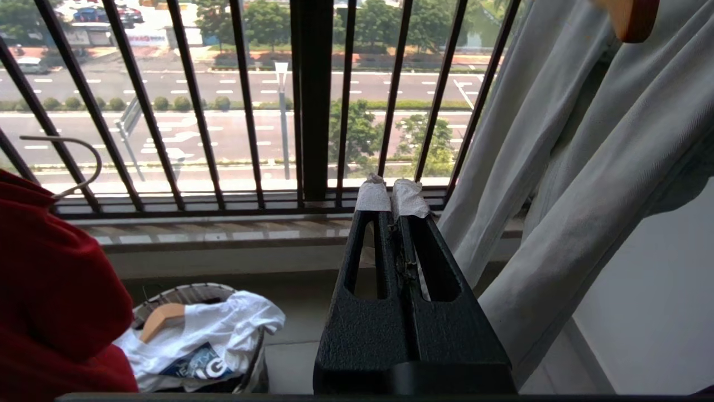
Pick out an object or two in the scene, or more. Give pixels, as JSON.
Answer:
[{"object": "laundry basket", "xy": [184, 288]}]

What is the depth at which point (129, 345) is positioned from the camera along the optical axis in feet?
2.481
